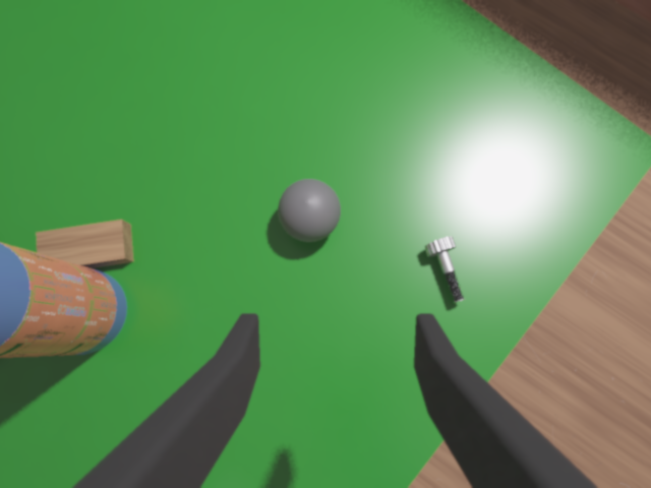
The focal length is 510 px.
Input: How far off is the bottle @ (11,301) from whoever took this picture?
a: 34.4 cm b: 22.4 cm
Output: b
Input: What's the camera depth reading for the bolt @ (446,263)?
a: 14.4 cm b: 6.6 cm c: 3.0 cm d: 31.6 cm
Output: d
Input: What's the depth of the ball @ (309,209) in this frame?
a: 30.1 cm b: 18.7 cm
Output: a
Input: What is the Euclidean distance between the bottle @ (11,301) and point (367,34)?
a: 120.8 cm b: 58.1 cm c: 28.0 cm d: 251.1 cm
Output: c
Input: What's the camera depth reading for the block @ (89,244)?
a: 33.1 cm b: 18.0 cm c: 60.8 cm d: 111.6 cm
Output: a
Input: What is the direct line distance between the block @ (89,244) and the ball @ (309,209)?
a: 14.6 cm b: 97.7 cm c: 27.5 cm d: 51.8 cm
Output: a
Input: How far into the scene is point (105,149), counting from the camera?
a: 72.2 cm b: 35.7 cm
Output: b
